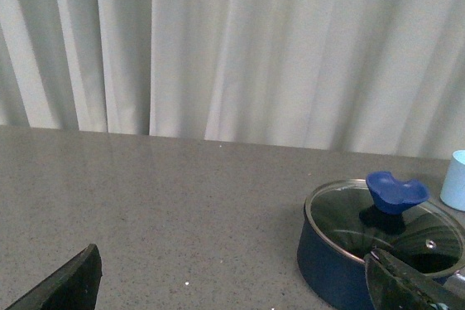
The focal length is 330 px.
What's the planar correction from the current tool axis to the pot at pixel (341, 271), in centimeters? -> Right by 13.7 cm, down by 17.3 cm.
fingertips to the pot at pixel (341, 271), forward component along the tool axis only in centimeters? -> 17.3 cm.
